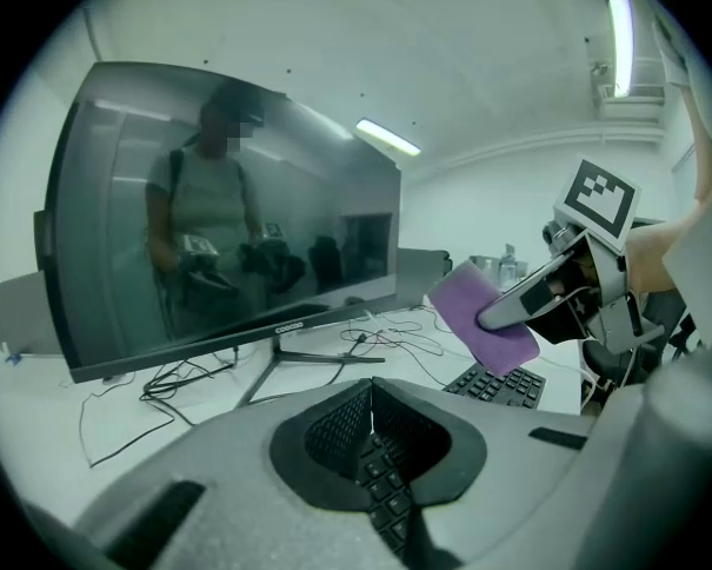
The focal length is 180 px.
The estimated depth of the cloth seen at (464,304) from the camera is 0.172 m.
The distance between the camera and the surface at (470,165) comes out to 2.496 m.
The camera sees the surface at (215,319) at a depth of 0.189 m.
The surface at (497,325) is at a depth of 0.144 m.
